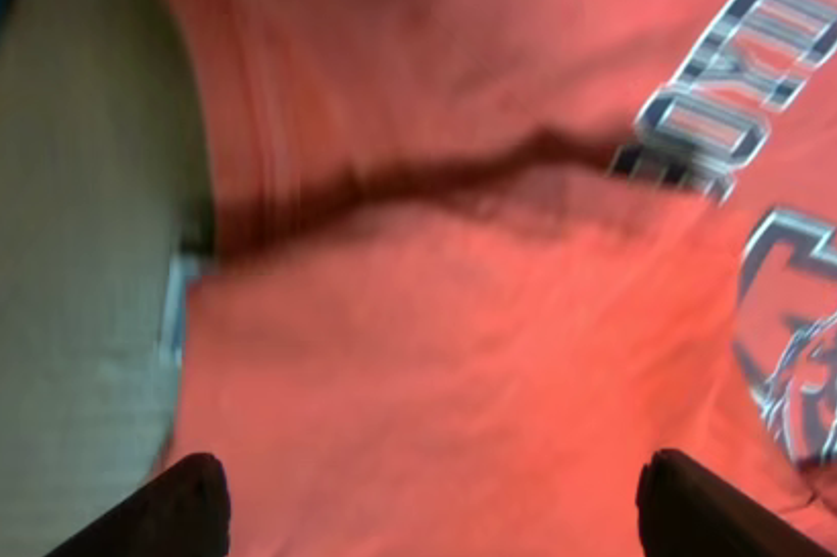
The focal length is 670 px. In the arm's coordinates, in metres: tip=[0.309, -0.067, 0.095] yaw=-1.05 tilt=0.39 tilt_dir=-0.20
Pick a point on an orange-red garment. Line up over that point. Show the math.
Orange-red garment: at (823, 33)
Spot straight below the gripper: (342, 315)
Gap right in the image: about 0.154 m
Gap up in the image: about 0.085 m
Image right, in the arm's axes = (cos(yaw), sin(yaw)) = (cos(-1.05), sin(-1.05)) = (0.498, -0.867)
Image up, in the arm's axes = (-sin(yaw), cos(yaw)) = (0.867, 0.498)
Move = gap right * image right + gap up * image up = 0.154 * (0.498, -0.867) + 0.085 * (0.867, 0.498) = (0.150, -0.091) m
Goal = tip + move = (0.309, -0.067) + (0.150, -0.091) = (0.459, -0.158) m
Distance to move = sqrt(0.150^2 + (-0.091)^2) = 0.175 m
Lined up before moving (within 0.02 m)? 0.175 >= 0.02, so no
